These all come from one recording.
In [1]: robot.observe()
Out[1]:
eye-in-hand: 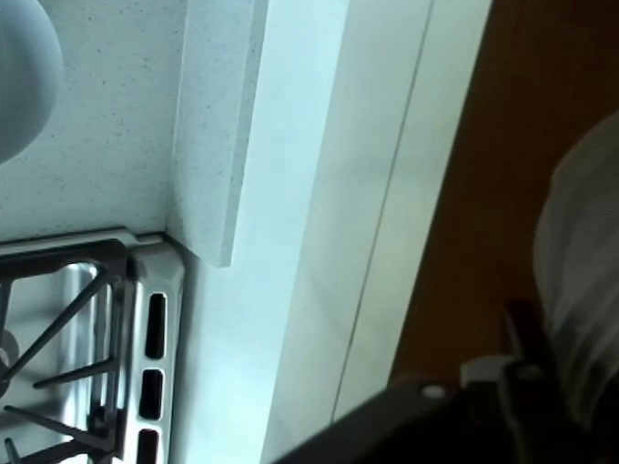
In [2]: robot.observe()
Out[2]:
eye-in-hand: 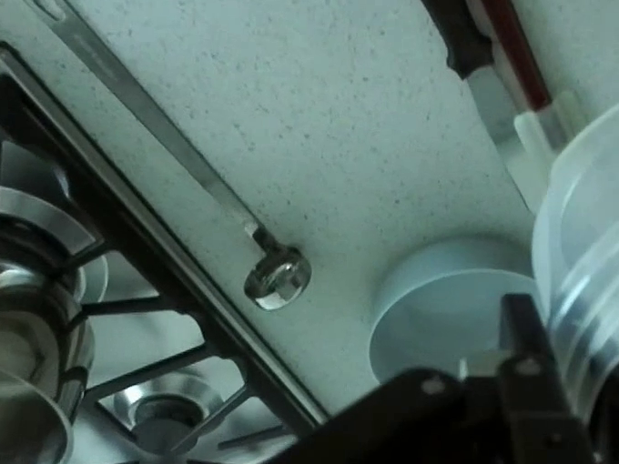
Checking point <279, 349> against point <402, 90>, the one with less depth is point <402, 90>.
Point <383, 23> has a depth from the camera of 45.7 centimeters.
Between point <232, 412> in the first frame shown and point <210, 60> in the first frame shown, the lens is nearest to point <210, 60> in the first frame shown.
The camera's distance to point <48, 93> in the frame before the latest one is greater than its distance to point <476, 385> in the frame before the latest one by 51.1 centimeters.
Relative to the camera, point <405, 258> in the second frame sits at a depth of 58.2 centimeters.
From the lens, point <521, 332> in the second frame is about 14.0 centimeters away.
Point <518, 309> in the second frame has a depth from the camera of 15.2 centimeters.
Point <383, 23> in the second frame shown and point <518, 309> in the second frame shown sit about 34.5 centimeters from each other.
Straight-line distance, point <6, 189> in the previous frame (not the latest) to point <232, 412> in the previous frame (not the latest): 36.5 centimeters.
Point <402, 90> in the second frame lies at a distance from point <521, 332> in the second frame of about 36.9 centimeters.
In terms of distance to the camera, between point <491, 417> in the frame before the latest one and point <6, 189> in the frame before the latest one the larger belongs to point <6, 189> in the frame before the latest one.
